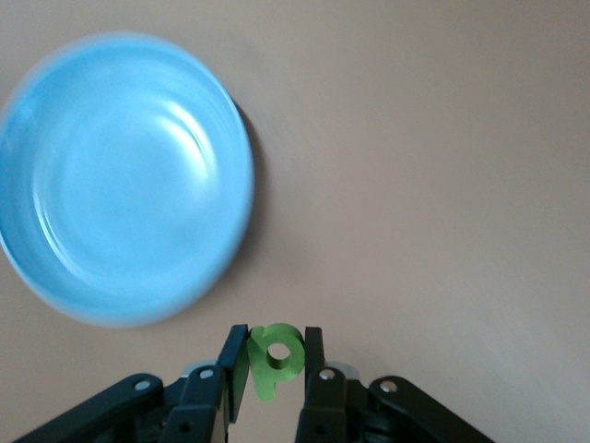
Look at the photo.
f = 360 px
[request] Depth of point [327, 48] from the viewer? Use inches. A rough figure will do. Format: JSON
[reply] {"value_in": 10}
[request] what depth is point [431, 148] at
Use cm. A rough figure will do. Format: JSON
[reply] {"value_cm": 25}
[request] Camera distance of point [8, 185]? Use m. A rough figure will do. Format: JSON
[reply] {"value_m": 0.27}
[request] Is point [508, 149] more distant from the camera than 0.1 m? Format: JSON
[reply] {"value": true}
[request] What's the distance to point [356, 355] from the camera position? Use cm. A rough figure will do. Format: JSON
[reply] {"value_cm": 25}
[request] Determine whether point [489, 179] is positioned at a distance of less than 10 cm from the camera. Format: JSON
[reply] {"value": false}
